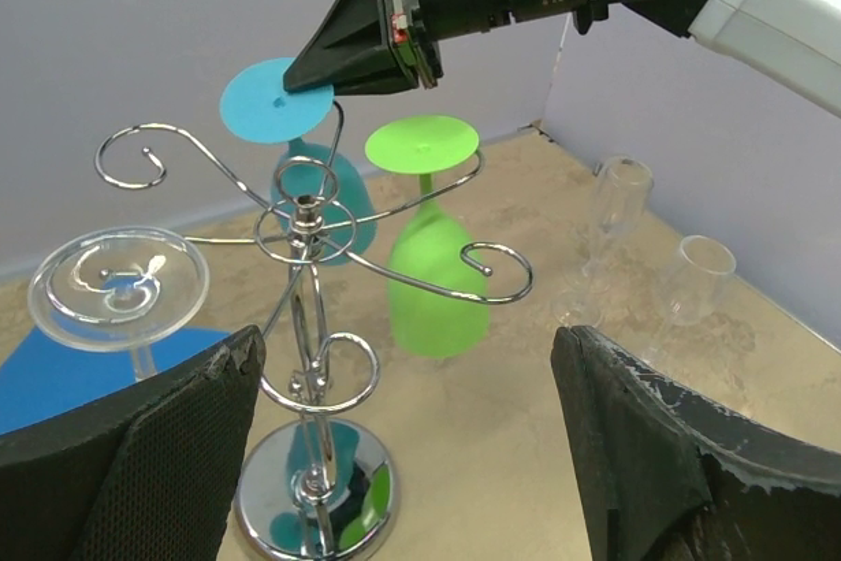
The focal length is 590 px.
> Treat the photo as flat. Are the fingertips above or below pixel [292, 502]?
above
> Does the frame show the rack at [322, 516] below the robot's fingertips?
yes
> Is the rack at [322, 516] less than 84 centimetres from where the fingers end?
yes
